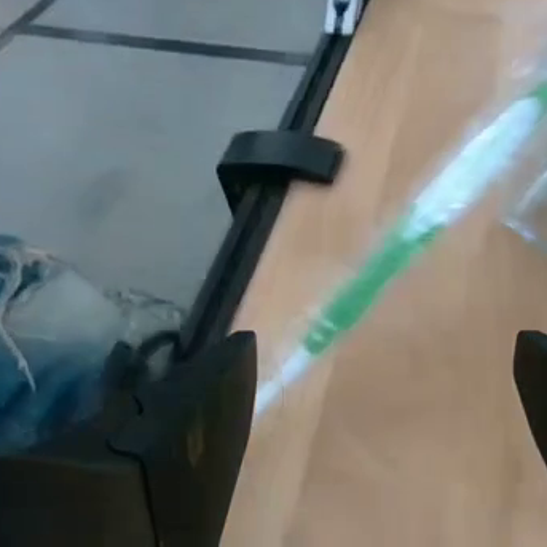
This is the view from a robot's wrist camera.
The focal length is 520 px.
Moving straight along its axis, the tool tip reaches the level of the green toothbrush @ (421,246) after 11.0cm.
